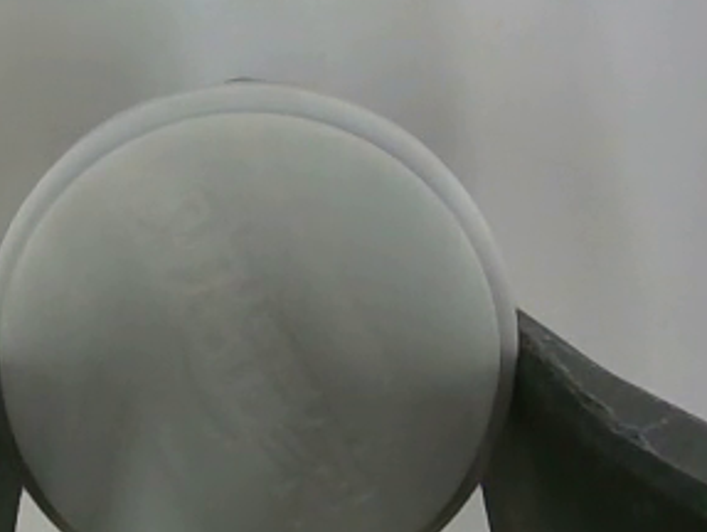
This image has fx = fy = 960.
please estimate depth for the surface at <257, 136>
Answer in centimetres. 11.1 cm
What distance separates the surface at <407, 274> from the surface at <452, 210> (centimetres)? 0.9 cm
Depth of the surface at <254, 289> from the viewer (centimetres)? 11.3 cm
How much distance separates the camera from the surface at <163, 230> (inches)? 4.4 in
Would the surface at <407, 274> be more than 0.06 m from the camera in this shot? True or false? true
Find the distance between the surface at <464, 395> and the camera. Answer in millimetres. 118 mm
